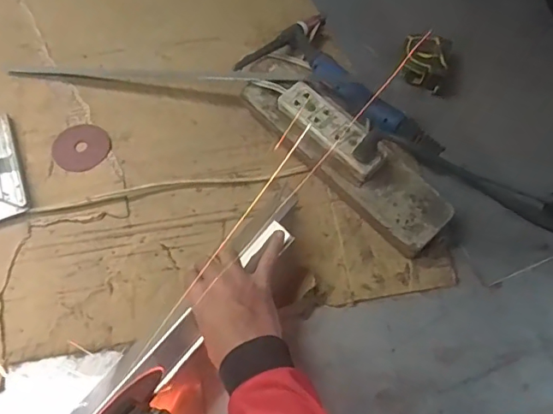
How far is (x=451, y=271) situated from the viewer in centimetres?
56.7

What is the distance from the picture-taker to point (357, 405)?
1.666ft

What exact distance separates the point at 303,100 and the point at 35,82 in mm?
382

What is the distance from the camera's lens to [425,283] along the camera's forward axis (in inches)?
22.12

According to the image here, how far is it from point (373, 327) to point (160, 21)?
1.740 ft

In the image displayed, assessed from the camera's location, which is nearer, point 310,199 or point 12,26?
point 310,199

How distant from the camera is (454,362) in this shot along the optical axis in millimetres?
525

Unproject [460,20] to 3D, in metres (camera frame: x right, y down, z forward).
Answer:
(0.262, -0.265, 0.697)

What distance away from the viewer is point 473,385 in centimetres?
51.3

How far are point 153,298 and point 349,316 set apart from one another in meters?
0.22

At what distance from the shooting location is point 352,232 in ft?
1.94

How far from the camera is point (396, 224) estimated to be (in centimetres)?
56.3

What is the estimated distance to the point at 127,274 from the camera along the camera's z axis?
0.57 meters

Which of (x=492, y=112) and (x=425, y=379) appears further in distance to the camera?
(x=492, y=112)

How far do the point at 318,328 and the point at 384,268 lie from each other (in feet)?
0.34

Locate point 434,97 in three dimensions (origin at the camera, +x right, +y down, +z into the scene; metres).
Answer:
(0.215, -0.149, 0.670)

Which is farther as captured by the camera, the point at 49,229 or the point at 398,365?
the point at 49,229

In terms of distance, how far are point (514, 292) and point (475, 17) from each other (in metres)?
0.39

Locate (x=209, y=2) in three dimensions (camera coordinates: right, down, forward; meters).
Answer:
(-0.103, -0.314, 0.755)

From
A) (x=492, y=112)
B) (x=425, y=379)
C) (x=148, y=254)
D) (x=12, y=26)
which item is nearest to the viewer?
(x=425, y=379)

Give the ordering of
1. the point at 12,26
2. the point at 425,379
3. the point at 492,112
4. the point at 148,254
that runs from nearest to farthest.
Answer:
the point at 425,379, the point at 148,254, the point at 492,112, the point at 12,26

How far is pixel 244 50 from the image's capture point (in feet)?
2.35

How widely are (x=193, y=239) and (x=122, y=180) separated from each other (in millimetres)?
123
